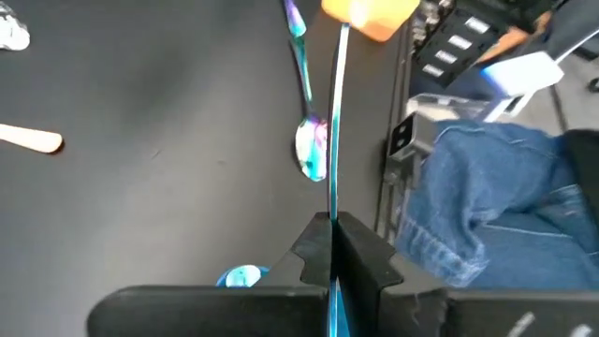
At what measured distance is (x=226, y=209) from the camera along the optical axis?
274 millimetres

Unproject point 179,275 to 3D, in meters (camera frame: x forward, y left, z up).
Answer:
(0.240, 0.098, -0.083)

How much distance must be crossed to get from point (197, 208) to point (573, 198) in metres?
0.56

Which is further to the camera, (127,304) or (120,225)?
(120,225)

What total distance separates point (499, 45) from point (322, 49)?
1.632 ft

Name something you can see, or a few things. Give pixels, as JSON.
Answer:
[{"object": "teal handle", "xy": [334, 131]}]

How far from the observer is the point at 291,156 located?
0.32m

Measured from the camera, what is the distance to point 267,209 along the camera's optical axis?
28.6 centimetres

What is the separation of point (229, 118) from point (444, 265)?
29.2cm

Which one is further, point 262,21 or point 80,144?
point 262,21

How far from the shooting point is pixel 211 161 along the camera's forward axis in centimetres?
28.8

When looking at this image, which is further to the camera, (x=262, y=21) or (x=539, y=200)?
(x=539, y=200)

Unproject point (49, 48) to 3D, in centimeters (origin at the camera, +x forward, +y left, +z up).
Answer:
(28.3, 23.9, 11.7)

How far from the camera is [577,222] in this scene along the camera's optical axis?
18.10 inches

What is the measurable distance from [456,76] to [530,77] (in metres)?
0.22

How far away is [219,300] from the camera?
0.04 metres

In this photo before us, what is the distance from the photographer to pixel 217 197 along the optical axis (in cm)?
27.6

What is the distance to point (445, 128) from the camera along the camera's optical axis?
0.36 meters
